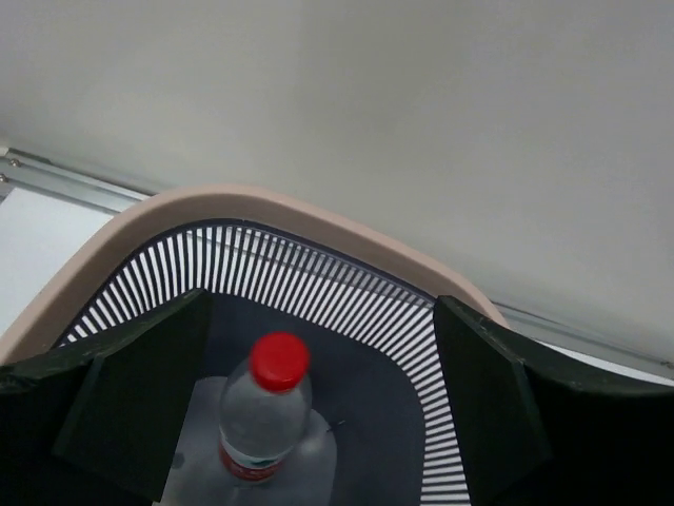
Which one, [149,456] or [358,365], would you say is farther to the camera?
[358,365]

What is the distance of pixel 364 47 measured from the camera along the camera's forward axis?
34.4 cm

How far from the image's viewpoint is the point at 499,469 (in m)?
0.090

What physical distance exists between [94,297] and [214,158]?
0.316m

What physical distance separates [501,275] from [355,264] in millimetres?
400

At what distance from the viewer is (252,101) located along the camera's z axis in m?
0.411

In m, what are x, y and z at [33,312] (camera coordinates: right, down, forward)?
(-0.129, 0.024, 0.174)

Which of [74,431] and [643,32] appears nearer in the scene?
[74,431]

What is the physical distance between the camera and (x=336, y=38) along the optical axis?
0.342 metres

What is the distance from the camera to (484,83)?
0.351m

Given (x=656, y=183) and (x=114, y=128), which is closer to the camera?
(x=656, y=183)

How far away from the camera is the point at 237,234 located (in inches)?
10.01

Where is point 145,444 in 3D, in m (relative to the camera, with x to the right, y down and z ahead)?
(-0.048, 0.047, 0.103)

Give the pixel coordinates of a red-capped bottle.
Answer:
[263,415]

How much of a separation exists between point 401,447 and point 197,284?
0.192m

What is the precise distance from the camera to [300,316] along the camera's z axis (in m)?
0.307

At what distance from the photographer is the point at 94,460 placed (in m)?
0.081

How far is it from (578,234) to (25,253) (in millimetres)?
652
